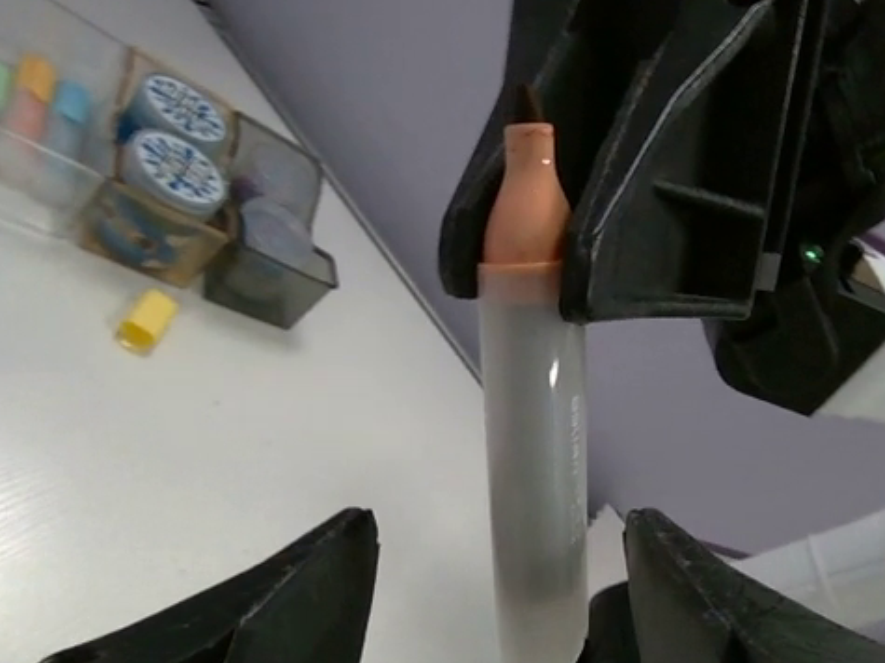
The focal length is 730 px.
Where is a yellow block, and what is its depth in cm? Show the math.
Pixel: (146, 319)
Opposite edges: (129, 349), (163, 293)
Apparent size = √((163 − 129)² + (349 − 293)²) = 66 px
Physical size ≈ 4.4 cm
Depth = focal length × physical size ÷ apparent size = 730 × 4.4 ÷ 66 = 48.7 cm
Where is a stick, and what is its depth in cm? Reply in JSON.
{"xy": [535, 488], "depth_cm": 12.5}
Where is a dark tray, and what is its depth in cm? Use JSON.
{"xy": [271, 254], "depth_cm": 52.3}
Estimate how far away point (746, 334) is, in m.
0.26
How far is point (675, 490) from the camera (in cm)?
79.4
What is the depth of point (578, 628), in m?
0.14
